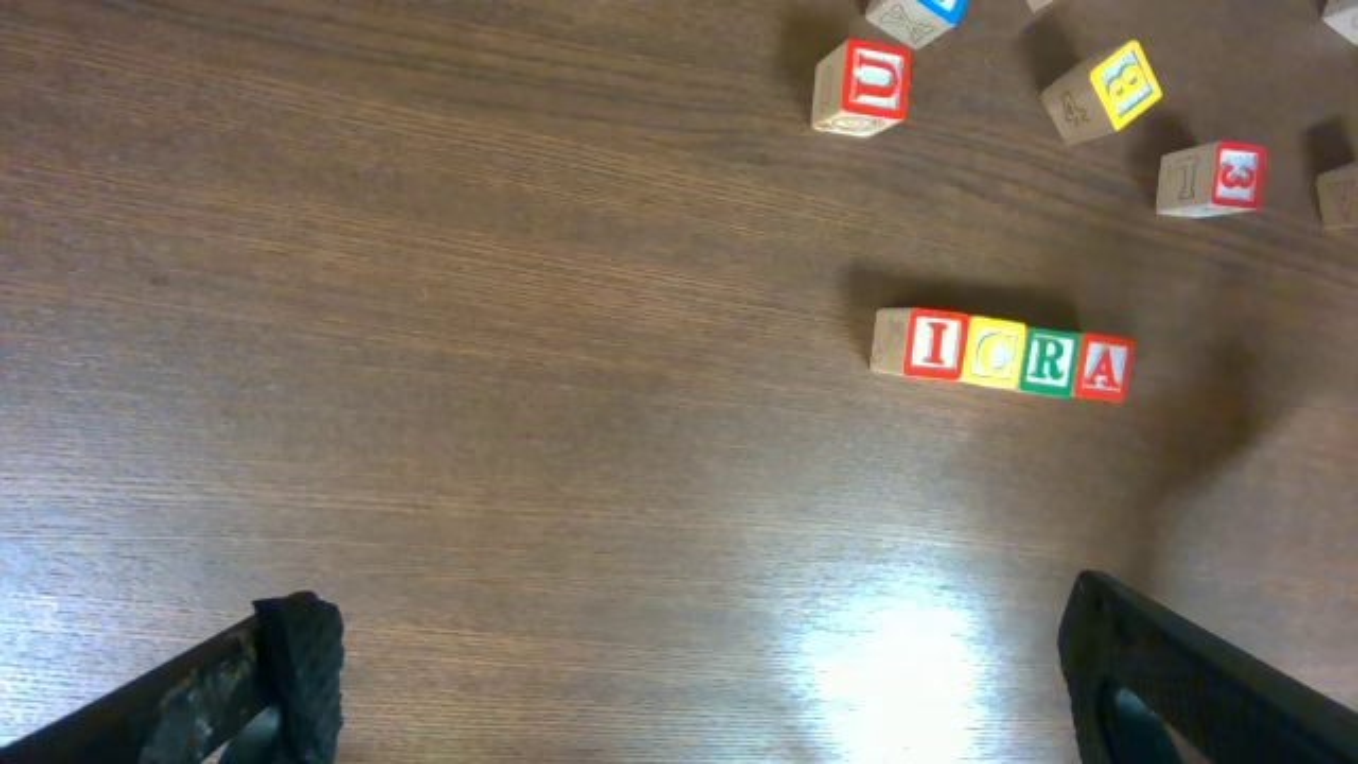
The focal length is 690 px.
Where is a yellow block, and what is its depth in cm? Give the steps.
Pixel: (998, 338)
Opposite edges: (990, 385), (999, 322)
Apparent size = sqrt((999 - 990)^2 + (385 - 322)^2) = 64 px
Actual size ≈ 2.9 cm
Depth = focal length * actual size / apparent size = 690 * 2.9 / 64 = 31.3 cm
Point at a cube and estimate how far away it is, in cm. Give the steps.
Pixel: (1214, 172)
Opposite edges: (1211, 145), (1211, 215)
Apparent size = 215 - 145 = 70 px
Actual size ≈ 3.3 cm
Depth = focal length * actual size / apparent size = 690 * 3.3 / 70 = 32.5 cm
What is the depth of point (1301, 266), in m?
0.383
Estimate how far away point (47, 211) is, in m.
0.252
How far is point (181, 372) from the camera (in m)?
0.267
